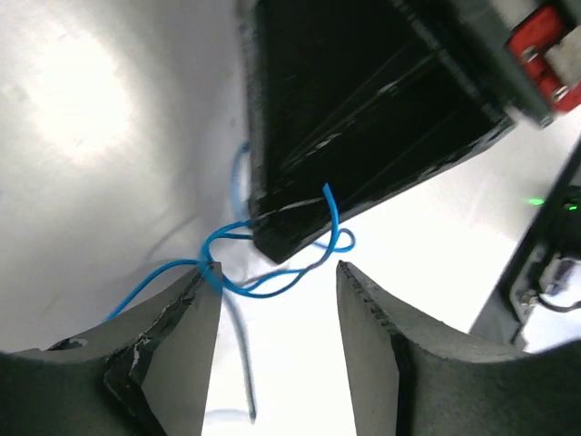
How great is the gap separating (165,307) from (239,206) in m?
0.074

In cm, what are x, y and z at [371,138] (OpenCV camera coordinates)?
(2.2, -2.2, 10.7)

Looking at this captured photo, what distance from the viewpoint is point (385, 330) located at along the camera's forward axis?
8.1 centimetres

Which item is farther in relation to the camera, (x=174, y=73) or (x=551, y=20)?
(x=174, y=73)

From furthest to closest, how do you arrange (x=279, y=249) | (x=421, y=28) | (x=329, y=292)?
1. (x=329, y=292)
2. (x=279, y=249)
3. (x=421, y=28)

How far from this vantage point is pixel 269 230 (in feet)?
0.421

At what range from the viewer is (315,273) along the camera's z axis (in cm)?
19.6

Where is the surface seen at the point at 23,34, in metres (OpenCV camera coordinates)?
(-0.075, -0.051, 0.106)

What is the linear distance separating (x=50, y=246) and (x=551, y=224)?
1.270ft

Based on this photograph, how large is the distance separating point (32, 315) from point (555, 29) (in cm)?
16.1

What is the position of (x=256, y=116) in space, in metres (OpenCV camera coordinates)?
(-0.010, -0.028, 0.108)

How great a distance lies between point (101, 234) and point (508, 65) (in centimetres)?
12.6

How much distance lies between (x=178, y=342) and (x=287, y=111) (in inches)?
2.57

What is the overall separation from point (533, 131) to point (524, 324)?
0.189 metres

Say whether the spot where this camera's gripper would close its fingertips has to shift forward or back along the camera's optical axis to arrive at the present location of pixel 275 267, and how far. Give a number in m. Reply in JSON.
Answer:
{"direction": "forward", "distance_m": 0.031}

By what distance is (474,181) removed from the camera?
26.6 centimetres

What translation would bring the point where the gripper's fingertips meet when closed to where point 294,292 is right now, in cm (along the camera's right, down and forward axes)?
(0.7, 1.6, 4.1)

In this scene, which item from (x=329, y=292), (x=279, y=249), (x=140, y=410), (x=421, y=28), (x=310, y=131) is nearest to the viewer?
(x=140, y=410)

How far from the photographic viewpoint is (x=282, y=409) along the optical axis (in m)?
0.204

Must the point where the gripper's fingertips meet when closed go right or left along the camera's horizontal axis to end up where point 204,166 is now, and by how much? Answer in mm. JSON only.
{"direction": "left", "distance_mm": 27}

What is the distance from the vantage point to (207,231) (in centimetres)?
15.4

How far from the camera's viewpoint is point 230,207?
158 mm

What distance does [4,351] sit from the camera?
0.393 ft

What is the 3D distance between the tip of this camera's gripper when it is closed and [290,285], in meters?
0.041

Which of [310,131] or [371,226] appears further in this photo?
[371,226]

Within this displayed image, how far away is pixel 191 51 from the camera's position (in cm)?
13.5
